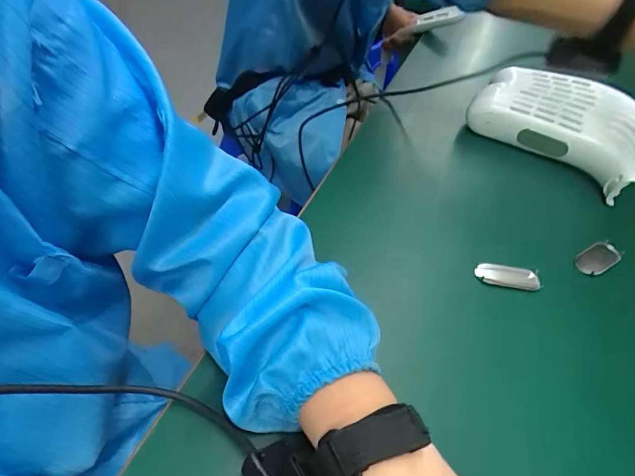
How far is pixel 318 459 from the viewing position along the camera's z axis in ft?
0.66

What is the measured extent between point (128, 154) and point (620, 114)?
1.937ft

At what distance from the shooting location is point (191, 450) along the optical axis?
9.78 inches

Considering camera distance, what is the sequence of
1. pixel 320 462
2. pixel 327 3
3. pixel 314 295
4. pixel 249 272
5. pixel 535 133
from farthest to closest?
pixel 327 3
pixel 535 133
pixel 249 272
pixel 314 295
pixel 320 462

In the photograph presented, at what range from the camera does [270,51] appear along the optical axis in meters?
0.81

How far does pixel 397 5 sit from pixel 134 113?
2.447 ft

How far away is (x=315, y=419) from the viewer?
0.684ft

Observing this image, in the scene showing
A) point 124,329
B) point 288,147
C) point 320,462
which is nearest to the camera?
point 320,462

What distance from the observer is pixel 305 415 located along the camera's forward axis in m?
0.21

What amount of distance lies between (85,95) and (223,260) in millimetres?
118

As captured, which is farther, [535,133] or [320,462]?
[535,133]

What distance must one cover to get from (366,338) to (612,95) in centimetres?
52.0

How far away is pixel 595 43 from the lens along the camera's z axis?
1.388ft

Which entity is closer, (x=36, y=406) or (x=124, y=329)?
(x=36, y=406)

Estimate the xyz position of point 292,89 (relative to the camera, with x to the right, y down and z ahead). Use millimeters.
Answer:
(-54, -314, 840)

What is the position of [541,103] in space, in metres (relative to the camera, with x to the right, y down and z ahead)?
(0.283, -0.170, 0.511)

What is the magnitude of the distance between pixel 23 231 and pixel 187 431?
157 mm

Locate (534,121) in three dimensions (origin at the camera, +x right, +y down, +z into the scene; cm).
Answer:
(26.3, -14.1, 48.9)

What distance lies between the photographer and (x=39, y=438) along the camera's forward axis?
23.8 cm

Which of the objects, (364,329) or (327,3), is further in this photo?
(327,3)

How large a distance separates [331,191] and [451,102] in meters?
0.20

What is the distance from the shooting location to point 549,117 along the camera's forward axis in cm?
49.3

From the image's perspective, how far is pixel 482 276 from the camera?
0.36 m
